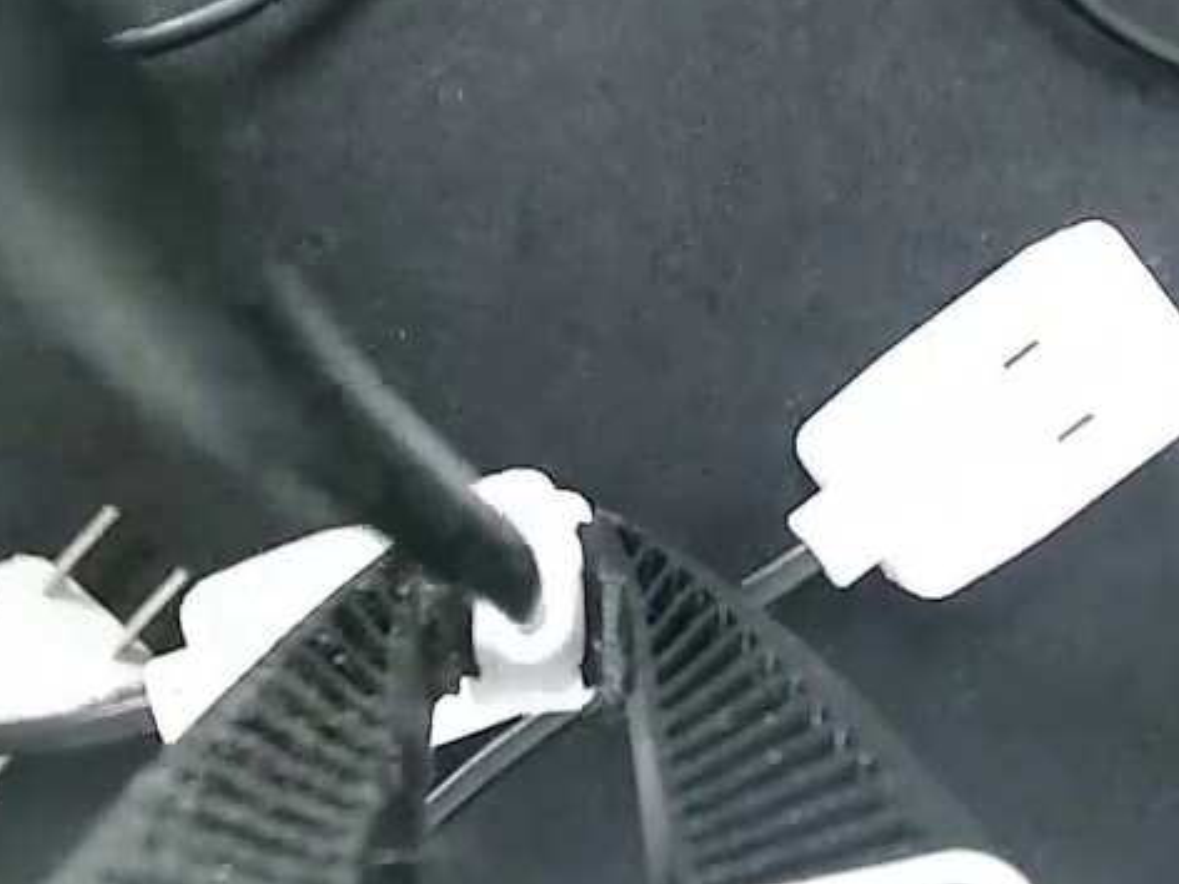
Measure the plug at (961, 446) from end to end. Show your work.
True span ≈ 5.5 cm
Endpoints: (814, 555), (1164, 298)
Span in pixels = √((1164 − 814)² + (555 − 298)²) = 434 px
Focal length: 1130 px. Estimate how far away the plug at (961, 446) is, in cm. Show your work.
Depth = focal length × true span / span in pixels = 1130 × 5.5 / 434 = 14.3 cm
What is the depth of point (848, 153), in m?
0.17
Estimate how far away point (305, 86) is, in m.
0.16
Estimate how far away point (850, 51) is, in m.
0.17
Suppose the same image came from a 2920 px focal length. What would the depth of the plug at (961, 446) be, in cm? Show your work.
Depth = focal length × true span / span in pixels = 2920 × 5.5 / 434 = 37.0 cm
